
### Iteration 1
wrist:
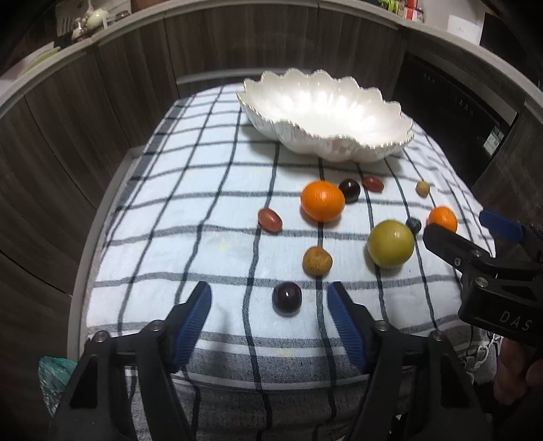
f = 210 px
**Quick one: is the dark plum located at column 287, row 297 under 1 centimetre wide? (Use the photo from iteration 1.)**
No.

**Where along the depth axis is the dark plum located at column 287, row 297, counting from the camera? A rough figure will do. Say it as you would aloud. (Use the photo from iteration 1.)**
Fifteen centimetres.


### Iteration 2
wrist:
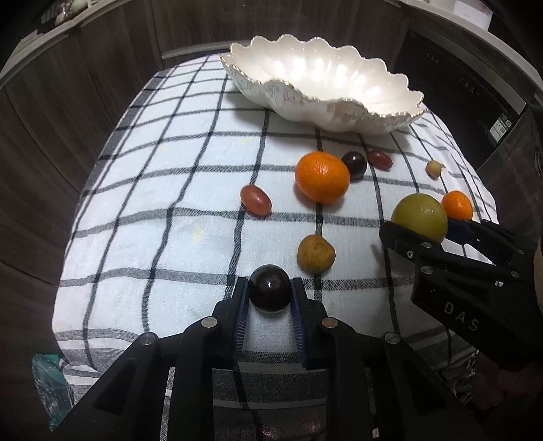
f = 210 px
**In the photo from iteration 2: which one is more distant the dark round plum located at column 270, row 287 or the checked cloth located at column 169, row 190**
The checked cloth.

